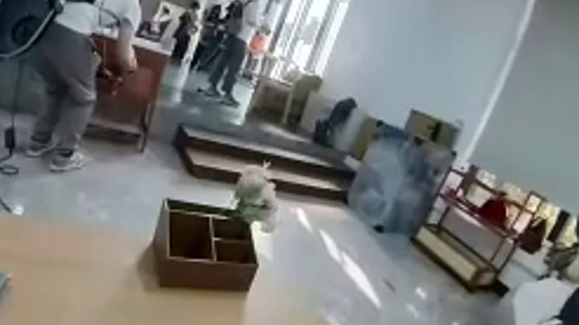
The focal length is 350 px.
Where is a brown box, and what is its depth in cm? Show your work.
Pixel: (203, 248)
Opposite edges: (202, 288), (208, 206)
Apparent span = √((208 − 202)² + (288 − 206)²) = 82 px
Real span ≈ 16.9 cm
Depth = focal length × real span / apparent span = 350 × 16.9 / 82 = 72.1 cm
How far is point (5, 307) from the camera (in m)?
0.430
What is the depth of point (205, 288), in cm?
66.7
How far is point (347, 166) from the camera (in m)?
3.365
